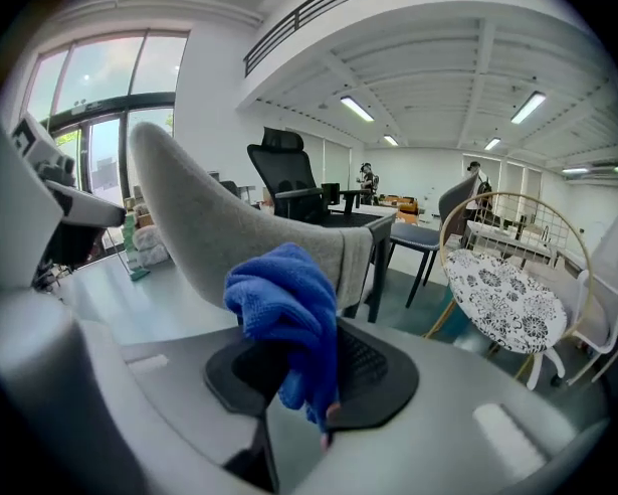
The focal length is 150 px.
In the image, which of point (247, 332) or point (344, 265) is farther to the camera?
point (344, 265)

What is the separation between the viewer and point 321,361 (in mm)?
79

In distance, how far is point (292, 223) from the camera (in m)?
0.14

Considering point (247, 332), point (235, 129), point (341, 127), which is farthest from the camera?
point (341, 127)

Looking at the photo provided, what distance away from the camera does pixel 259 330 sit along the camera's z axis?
0.215ft

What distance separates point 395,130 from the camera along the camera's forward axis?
3.34 metres

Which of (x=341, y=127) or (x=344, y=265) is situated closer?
(x=344, y=265)

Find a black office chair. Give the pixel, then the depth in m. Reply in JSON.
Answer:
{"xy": [286, 174], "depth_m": 0.945}

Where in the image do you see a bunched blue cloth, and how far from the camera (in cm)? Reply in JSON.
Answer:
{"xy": [286, 301], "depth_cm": 7.2}

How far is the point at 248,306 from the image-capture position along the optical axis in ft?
0.22

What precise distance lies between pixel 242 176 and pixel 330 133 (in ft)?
10.19

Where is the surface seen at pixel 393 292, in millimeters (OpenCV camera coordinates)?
(576, 310, 936)

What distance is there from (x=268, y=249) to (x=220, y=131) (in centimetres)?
337.1

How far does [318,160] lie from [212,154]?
117.95 inches

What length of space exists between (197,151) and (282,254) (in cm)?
326.0

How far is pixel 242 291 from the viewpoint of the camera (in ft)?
0.23

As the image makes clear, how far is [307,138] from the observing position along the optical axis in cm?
368.1

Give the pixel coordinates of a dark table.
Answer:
(367, 223)

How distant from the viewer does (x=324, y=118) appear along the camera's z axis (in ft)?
10.91

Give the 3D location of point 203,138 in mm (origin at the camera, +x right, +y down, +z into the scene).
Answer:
(-1902, -1927, 2042)
